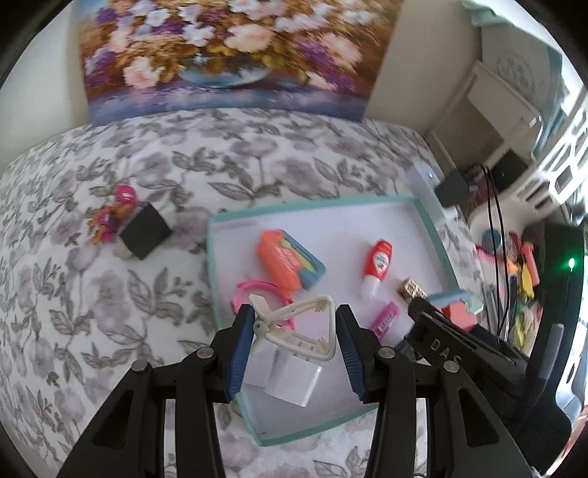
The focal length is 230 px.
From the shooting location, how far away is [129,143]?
0.283 meters

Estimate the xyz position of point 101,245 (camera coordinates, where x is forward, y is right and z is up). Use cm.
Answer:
(21.2, -24.5, 1.0)

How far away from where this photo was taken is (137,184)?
0.834 ft

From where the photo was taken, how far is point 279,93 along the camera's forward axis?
0.343 m

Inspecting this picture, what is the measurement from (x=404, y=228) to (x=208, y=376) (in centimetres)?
31.4

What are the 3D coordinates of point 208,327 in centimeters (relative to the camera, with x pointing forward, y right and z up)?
(20.7, -8.5, -7.5)

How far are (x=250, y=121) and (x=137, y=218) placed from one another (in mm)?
260

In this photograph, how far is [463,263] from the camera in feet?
1.017

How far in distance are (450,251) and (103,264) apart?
19.94 inches

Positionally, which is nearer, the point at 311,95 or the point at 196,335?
the point at 196,335

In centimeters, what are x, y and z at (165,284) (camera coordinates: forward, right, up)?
(21.4, -13.8, -3.4)

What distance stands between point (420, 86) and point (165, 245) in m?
0.625

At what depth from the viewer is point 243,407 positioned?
0.520ft

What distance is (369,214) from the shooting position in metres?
0.296

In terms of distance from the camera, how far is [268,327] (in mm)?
124

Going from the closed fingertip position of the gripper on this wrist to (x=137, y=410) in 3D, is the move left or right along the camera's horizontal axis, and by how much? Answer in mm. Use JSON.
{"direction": "left", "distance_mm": 45}

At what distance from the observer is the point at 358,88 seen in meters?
0.337

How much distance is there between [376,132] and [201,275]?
0.428 m

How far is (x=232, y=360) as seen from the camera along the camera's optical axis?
0.234 ft

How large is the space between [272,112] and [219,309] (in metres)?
0.360

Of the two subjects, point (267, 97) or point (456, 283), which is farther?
point (267, 97)

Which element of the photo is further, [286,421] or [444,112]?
[444,112]

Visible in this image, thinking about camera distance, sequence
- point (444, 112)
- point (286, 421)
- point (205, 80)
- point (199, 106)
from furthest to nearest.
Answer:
point (444, 112) → point (199, 106) → point (205, 80) → point (286, 421)

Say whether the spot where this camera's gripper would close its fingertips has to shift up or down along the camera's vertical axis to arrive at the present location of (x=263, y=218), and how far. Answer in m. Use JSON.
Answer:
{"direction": "up", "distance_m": 0.074}

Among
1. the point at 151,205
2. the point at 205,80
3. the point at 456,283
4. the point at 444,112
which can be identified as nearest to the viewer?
the point at 151,205

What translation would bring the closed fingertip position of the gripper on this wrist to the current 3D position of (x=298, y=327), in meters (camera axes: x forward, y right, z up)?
(0.090, 0.006, -0.041)

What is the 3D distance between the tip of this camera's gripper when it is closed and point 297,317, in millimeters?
99
